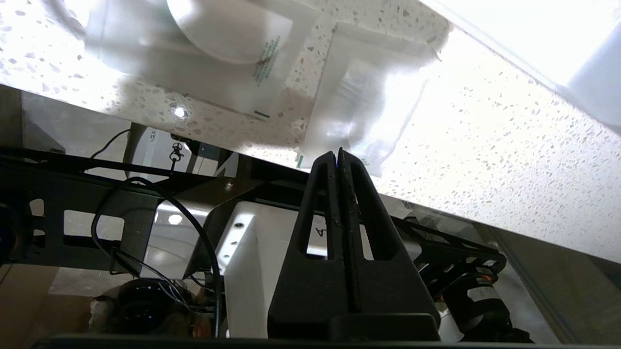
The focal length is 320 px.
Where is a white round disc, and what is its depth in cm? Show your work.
Position in the image: (223, 29)
Endpoints: (182, 32), (290, 32)
Apparent size = 290 - 182 = 108 px
True size ~ 5.4 cm
Distance from the camera = focal length * true size / apparent size = 320 * 5.4 / 108 = 16.0 cm
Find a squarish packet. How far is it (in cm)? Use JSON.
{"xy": [194, 58], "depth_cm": 16.5}
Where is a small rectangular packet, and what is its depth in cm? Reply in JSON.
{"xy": [364, 101], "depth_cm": 20.1}
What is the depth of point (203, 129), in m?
0.20
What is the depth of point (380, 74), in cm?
19.1
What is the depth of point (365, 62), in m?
0.18
